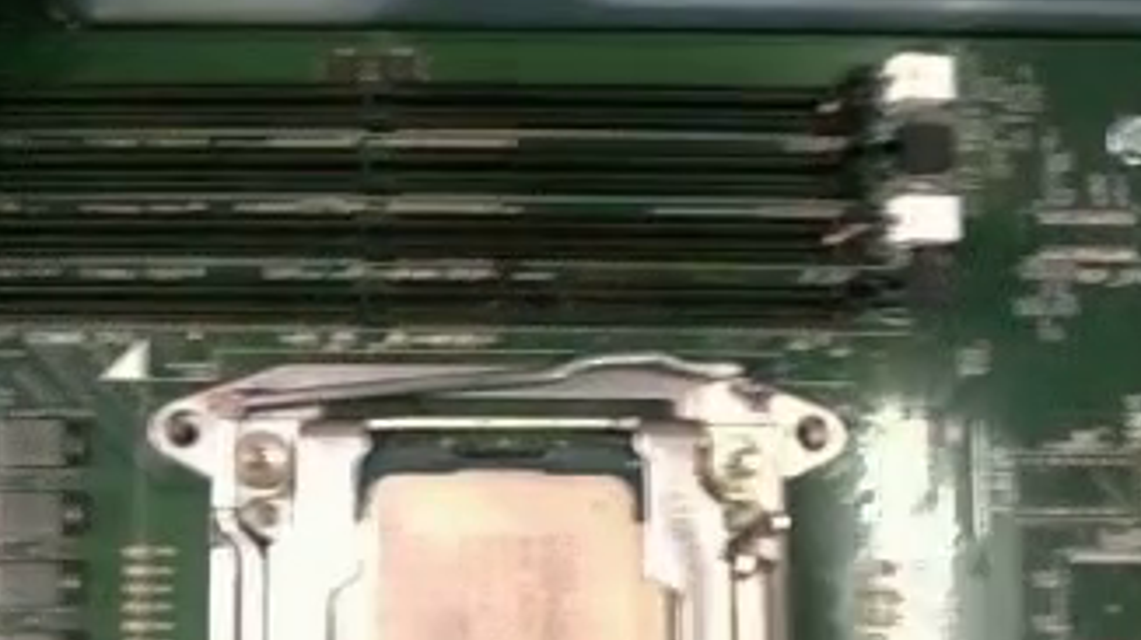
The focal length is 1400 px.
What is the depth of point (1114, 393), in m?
0.21
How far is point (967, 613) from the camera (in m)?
0.21
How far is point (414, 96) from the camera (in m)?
0.21
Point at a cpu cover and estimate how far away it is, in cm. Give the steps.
Pixel: (267, 627)
Opposite edges: (211, 627), (785, 616)
Span in the image = sqrt((785 - 211)^2 + (627 - 616)^2) = 574 px
True span ≈ 8.3 cm
Depth = focal length * true span / span in the image = 1400 * 8.3 / 574 = 20.2 cm
